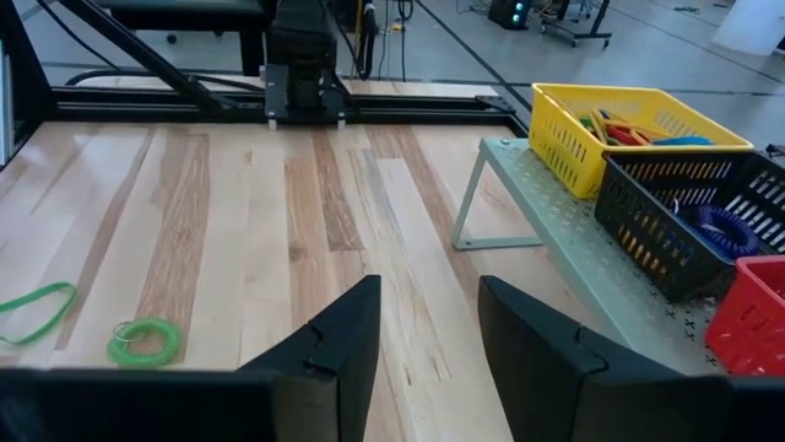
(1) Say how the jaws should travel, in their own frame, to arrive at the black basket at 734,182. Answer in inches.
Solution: right 10.7 in, then down 1.1 in, then forward 8.8 in
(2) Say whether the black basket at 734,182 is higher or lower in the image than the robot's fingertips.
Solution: higher
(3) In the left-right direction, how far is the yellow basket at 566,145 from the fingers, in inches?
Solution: right 5.2 in
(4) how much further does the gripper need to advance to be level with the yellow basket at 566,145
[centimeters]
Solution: 23.5 cm
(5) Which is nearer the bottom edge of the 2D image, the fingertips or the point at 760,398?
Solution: the point at 760,398
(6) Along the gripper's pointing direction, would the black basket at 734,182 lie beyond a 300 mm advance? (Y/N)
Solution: N
